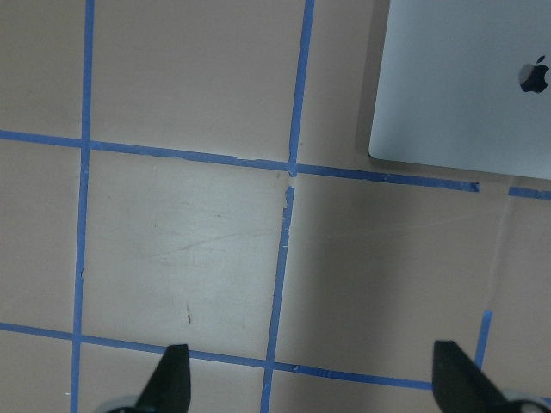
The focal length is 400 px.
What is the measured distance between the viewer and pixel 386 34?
0.42 m

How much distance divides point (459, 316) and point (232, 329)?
0.27 metres

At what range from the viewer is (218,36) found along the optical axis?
43.5cm

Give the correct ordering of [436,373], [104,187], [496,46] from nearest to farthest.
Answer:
1. [436,373]
2. [496,46]
3. [104,187]

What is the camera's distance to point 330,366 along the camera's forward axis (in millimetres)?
480

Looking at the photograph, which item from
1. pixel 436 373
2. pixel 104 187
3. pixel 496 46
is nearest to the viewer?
pixel 436 373

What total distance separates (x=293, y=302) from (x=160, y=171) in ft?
0.71

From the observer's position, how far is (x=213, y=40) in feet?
1.43

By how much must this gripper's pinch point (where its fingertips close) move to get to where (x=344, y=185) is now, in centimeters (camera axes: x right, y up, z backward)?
(6.3, 8.3, -28.8)

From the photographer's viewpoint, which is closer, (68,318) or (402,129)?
(402,129)

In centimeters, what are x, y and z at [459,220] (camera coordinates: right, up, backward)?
(20.2, -1.4, -44.5)

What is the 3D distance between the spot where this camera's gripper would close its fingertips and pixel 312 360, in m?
0.34

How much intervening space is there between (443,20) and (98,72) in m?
0.38

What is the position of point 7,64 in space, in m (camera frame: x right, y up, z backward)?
(-0.310, 0.165, -0.456)

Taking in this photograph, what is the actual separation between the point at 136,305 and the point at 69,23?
0.33 meters

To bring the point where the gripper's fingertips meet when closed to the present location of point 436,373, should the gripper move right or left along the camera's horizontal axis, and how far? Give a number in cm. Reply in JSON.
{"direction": "right", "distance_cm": 4.4}

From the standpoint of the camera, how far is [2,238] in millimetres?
486

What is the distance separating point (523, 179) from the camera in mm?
433

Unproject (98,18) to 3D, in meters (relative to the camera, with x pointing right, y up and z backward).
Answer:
(-0.199, 0.210, -0.441)

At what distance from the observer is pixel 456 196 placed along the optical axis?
0.44 meters

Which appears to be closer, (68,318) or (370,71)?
(370,71)

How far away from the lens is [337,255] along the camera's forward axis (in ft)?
1.51

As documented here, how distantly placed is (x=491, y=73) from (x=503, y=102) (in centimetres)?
3.3

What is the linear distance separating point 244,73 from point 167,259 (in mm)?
232

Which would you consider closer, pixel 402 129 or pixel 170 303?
pixel 402 129

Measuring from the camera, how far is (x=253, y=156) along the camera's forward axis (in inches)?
17.75

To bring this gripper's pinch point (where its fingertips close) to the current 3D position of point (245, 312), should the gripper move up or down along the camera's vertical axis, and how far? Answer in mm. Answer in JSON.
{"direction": "down", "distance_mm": 68}
